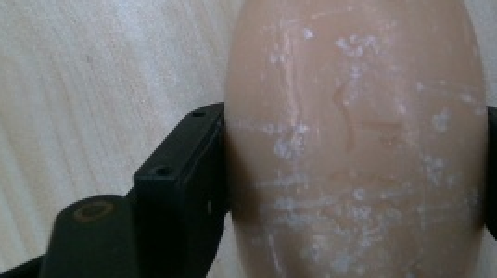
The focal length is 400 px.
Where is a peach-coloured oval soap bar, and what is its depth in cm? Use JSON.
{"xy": [356, 110], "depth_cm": 7.0}
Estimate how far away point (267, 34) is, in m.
0.074
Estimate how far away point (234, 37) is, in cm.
8.1
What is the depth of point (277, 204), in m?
0.073
